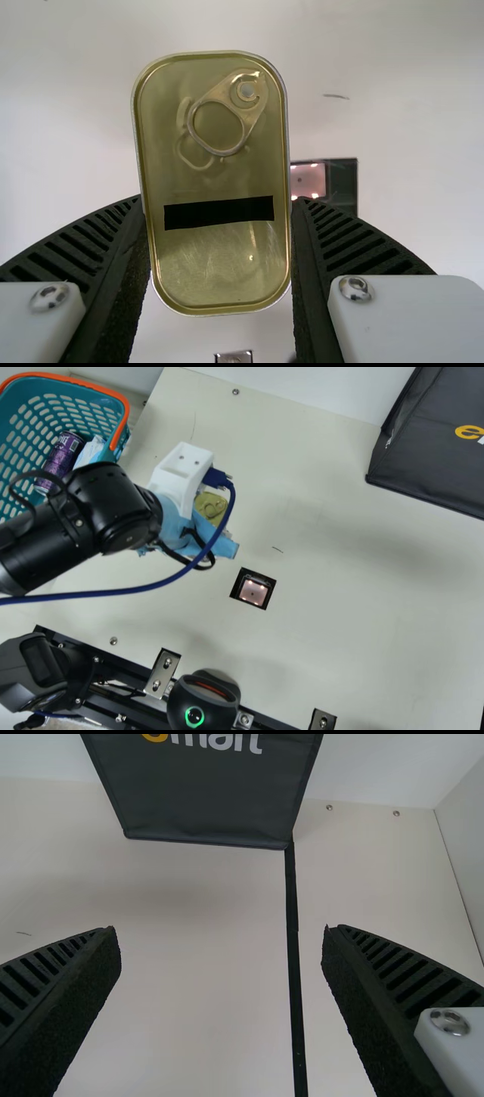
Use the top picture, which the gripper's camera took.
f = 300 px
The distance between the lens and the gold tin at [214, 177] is 11.2 centimeters.
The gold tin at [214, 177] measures 5.7 centimeters across.
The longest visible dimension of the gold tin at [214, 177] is 10.1 centimeters.
